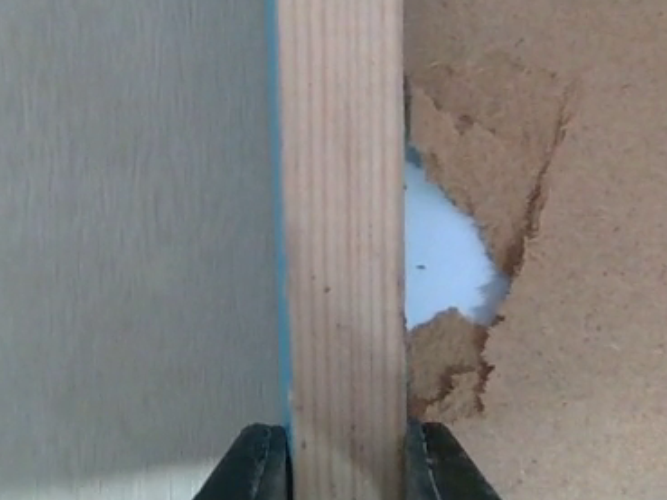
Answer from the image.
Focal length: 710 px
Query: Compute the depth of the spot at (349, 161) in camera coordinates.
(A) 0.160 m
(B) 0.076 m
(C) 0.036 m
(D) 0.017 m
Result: (B)
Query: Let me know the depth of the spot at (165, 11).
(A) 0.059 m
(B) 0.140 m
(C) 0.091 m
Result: (C)
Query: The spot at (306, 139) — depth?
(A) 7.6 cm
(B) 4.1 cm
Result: (A)
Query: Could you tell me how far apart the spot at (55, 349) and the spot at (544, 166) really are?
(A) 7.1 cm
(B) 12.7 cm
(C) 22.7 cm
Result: (A)
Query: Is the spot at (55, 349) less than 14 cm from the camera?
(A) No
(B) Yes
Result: (B)
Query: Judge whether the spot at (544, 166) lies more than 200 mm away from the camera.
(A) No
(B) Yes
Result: (A)
